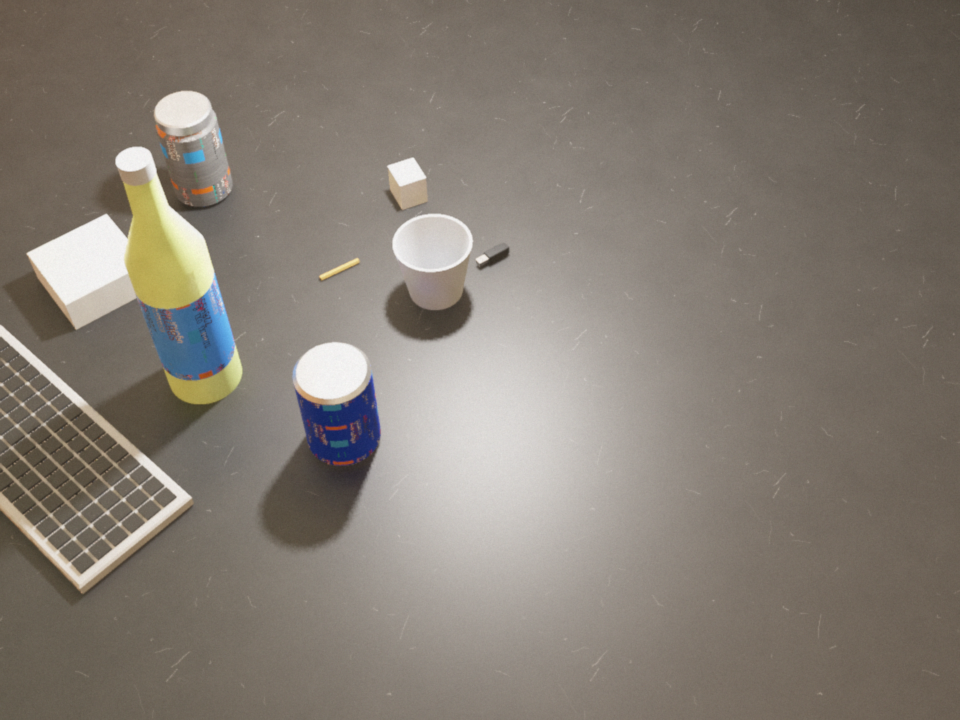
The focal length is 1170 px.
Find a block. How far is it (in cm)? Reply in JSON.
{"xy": [407, 183], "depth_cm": 135.4}
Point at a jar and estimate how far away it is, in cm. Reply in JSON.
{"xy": [193, 148], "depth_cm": 131.8}
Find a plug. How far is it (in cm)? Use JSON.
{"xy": [493, 254], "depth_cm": 131.7}
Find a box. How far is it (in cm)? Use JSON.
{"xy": [85, 271], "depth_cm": 127.4}
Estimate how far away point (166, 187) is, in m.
1.416
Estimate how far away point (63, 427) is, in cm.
117.8
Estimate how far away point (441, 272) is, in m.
1.221
